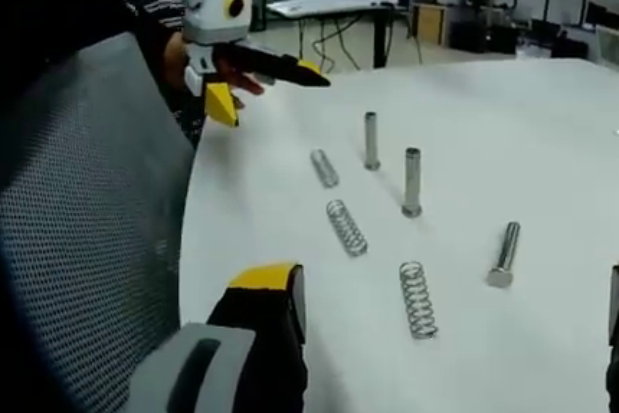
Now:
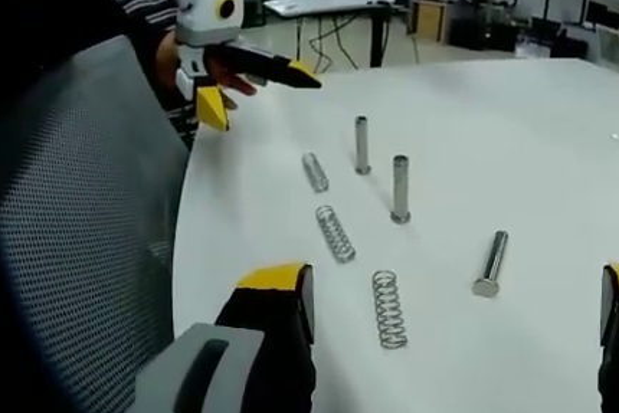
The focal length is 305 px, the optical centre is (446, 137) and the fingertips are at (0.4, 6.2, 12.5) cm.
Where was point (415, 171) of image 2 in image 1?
[424, 167]
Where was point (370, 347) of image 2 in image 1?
[382, 341]
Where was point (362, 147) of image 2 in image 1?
[371, 143]
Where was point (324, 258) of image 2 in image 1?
[335, 252]
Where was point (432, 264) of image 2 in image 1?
[445, 255]
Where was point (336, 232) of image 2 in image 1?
[347, 226]
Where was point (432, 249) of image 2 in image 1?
[445, 241]
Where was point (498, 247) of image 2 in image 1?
[511, 237]
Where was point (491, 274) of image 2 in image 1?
[505, 264]
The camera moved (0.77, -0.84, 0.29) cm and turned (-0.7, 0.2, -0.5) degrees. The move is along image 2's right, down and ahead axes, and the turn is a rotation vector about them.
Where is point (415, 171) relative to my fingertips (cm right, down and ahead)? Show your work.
In image 1: (424, 167)
Lens distortion: small
Without the rotation = (424, 167) rotated by (0.7, -0.2, 0.5) degrees = (423, 163)
Disparity in x = 423 − 415 = 8 px, too small to triangulate
Depth ≈ 31.6 cm
Right of the camera = (x − centre x) × depth / focal length = (415 − 446) × 31.6 / 305 = -3.2 cm
Down from the camera = (y − centre y) × depth / focal length = (171 − 137) × 31.6 / 305 = 3.5 cm
From the fingertips = (right, down, depth) − fingertips = (-3.2, 3.5, 31.6) − (0.4, 6.2, 12.5) = (-3.6, -2.7, 19.1) cm
Between the fingers? no
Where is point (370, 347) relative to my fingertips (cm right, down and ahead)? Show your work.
In image 1: (382, 341)
Lens distortion: too large to triangulate
Depth ≈ 14.1 cm
Right of the camera ≈ -4.4 cm
Down from the camera ≈ 12.1 cm
From the fingertips = (right, down, depth) − fingertips = (-4.4, 12.1, 14.1) − (0.4, 6.2, 12.5) = (-4.8, 5.9, 1.6) cm
Between the fingers? no
